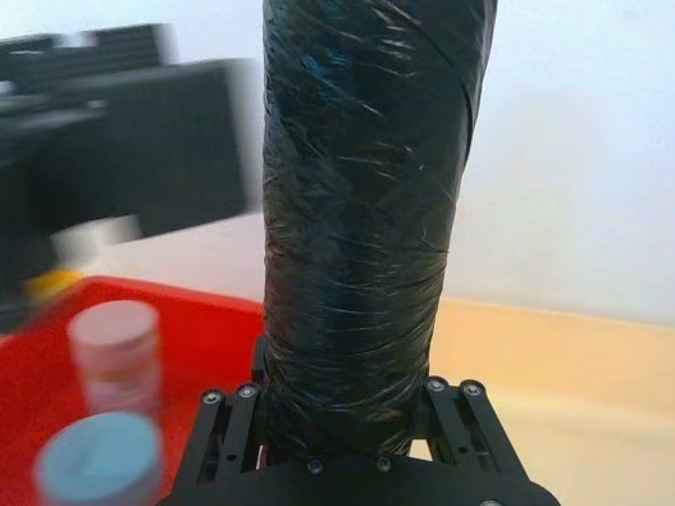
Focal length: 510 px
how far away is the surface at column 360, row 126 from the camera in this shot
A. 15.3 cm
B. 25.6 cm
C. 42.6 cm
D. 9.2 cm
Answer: D
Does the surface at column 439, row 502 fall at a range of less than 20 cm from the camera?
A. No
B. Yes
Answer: B
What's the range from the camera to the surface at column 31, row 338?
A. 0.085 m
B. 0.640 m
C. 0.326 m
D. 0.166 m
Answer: C
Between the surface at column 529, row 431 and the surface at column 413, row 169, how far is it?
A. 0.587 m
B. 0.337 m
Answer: B
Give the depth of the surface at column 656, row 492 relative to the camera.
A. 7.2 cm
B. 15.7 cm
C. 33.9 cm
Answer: C
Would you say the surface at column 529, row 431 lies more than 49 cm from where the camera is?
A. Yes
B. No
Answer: B
